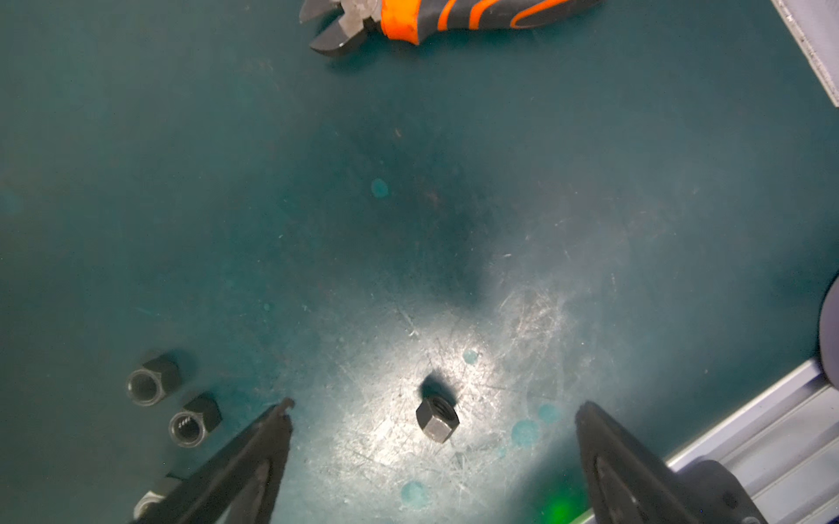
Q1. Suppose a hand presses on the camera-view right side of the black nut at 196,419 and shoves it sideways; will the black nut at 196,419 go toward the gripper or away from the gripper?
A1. away from the gripper

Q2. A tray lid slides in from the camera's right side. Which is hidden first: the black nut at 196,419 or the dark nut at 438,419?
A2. the dark nut

